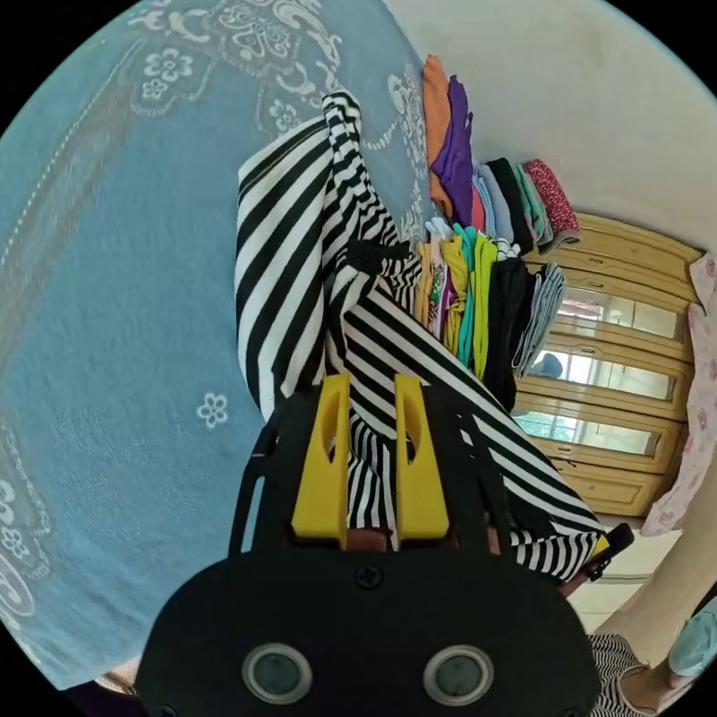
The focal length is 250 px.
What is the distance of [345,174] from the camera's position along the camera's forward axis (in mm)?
304

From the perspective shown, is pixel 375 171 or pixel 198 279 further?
pixel 375 171

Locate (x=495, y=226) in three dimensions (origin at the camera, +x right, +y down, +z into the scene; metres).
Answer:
(0.702, -0.712, 1.112)

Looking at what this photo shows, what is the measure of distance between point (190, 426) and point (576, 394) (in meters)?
2.453

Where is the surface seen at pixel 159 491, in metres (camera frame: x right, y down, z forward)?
(-0.163, 0.102, 0.147)

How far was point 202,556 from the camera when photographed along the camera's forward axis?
0.168 meters

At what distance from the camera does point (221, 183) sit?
175 millimetres

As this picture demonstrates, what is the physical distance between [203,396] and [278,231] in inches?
6.40

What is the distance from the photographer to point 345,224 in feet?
1.097

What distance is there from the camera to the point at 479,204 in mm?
1050

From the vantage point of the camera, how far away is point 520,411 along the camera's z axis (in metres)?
1.893

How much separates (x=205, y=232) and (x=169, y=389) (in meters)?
0.129

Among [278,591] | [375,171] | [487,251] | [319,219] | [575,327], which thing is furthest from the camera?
[575,327]

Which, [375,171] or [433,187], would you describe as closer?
[375,171]

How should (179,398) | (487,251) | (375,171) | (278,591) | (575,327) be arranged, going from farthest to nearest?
(575,327) → (487,251) → (375,171) → (179,398) → (278,591)

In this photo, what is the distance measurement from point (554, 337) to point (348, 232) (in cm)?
207.5

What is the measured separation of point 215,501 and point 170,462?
6.2 cm

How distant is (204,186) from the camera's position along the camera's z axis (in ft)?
0.534

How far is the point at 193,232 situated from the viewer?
16.5cm

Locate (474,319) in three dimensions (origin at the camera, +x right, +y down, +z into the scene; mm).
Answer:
(308, -111, 627)

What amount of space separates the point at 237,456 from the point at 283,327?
132mm

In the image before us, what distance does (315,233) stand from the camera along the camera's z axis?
244mm

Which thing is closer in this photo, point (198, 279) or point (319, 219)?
point (198, 279)
